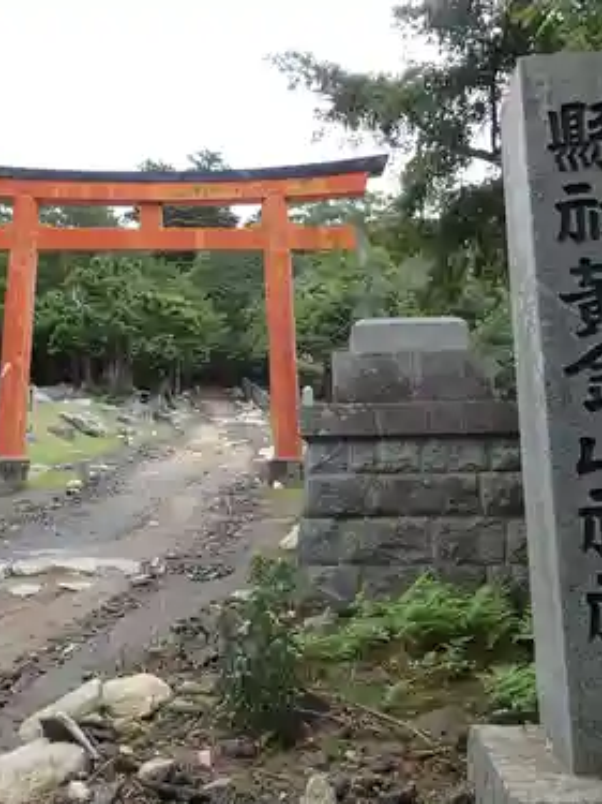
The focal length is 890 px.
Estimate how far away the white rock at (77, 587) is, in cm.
754.7
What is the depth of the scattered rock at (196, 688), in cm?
428.9
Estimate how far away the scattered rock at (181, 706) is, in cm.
404.3
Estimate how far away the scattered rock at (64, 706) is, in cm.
400.4
